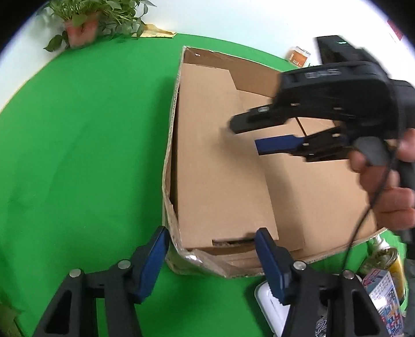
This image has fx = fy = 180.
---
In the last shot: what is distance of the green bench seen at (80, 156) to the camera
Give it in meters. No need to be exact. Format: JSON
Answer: {"value_m": 0.20}
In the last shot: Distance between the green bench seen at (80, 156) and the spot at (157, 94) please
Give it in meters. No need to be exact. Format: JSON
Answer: {"value_m": 0.17}
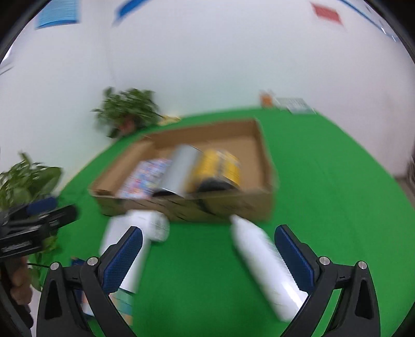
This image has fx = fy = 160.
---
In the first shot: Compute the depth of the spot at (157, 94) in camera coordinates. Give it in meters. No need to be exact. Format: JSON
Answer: {"value_m": 0.30}
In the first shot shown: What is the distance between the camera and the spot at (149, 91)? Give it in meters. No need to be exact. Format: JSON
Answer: {"value_m": 0.30}
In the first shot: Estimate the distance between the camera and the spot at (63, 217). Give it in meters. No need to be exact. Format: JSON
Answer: {"value_m": 0.15}
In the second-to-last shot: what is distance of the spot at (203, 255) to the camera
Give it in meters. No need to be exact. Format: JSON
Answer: {"value_m": 0.10}
